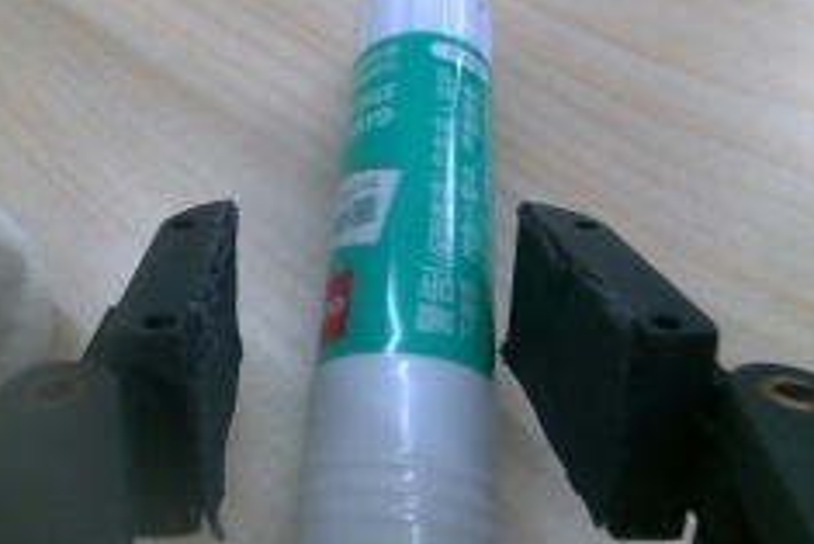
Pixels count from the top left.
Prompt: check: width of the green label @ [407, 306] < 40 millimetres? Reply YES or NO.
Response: YES.

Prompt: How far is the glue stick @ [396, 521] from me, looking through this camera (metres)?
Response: Approx. 0.088 metres.

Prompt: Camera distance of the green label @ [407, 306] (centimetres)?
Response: Approx. 8.9 centimetres.

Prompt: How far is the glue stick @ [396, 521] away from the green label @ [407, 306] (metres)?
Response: Approx. 0.025 metres.

